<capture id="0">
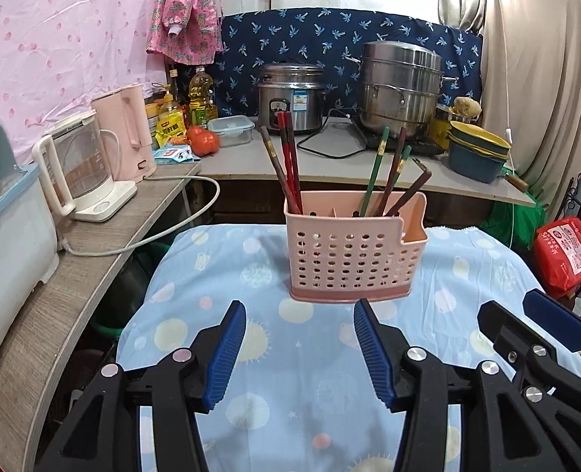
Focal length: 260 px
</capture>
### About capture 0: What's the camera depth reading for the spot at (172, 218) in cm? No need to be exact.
70cm

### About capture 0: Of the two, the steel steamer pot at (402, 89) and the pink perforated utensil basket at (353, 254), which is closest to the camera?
the pink perforated utensil basket

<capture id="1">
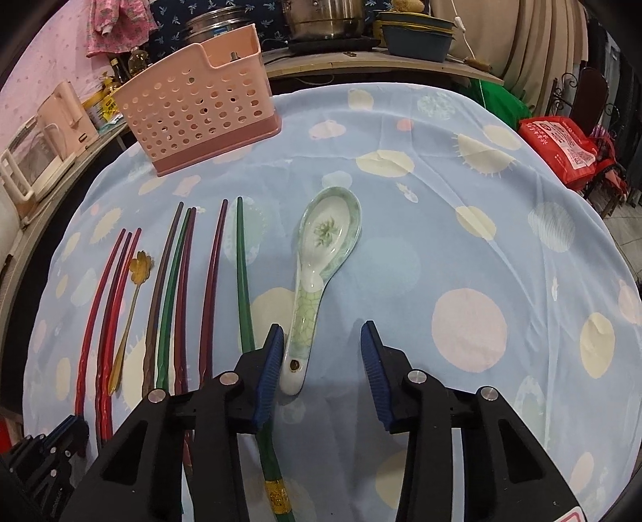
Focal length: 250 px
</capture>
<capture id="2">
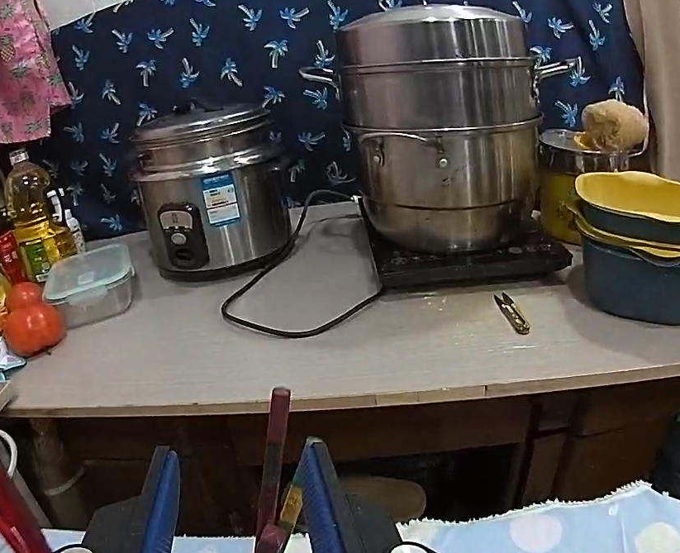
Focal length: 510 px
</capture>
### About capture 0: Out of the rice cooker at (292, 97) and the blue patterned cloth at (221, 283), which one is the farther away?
the rice cooker

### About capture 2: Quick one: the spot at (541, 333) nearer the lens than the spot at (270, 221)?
yep

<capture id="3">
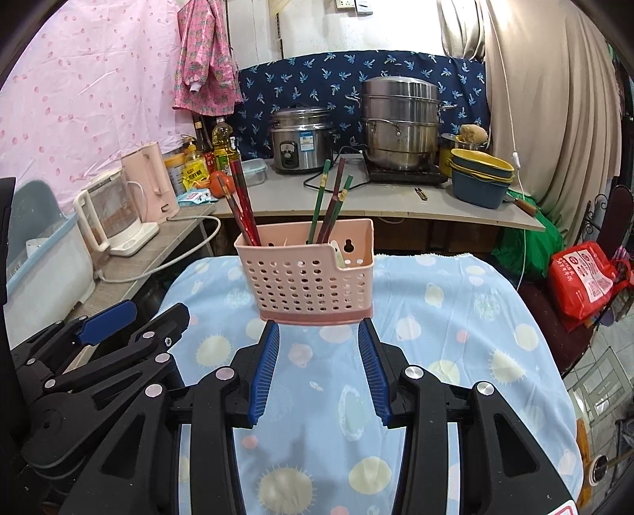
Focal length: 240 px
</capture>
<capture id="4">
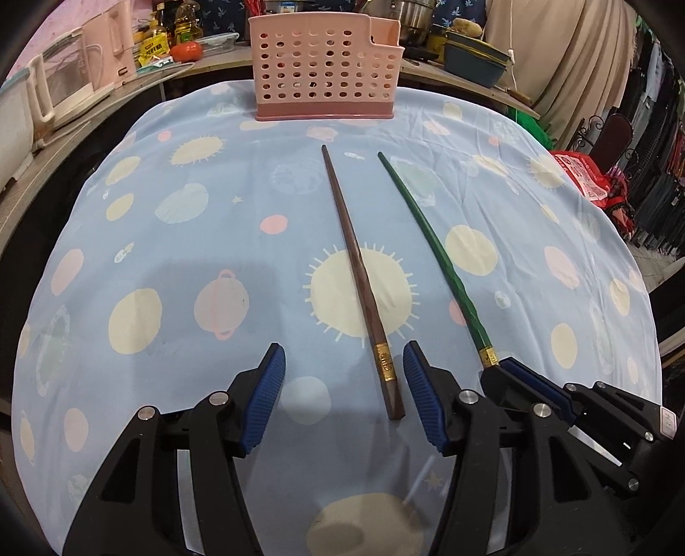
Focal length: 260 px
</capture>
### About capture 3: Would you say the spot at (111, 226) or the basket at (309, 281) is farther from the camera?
the spot at (111, 226)

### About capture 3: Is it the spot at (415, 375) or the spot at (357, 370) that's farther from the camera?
the spot at (357, 370)

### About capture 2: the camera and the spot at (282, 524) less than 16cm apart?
nope

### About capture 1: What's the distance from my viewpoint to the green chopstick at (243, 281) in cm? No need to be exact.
15cm

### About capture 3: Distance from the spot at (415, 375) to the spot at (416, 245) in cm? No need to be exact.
80cm

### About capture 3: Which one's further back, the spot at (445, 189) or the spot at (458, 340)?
the spot at (445, 189)

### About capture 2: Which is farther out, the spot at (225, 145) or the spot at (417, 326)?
the spot at (225, 145)

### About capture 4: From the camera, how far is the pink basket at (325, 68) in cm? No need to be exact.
24cm

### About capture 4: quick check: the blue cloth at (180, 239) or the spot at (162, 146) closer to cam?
the blue cloth at (180, 239)

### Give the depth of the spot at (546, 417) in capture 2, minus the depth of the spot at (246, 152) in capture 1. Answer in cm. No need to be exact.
45cm

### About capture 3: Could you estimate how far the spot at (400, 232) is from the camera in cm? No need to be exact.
77cm

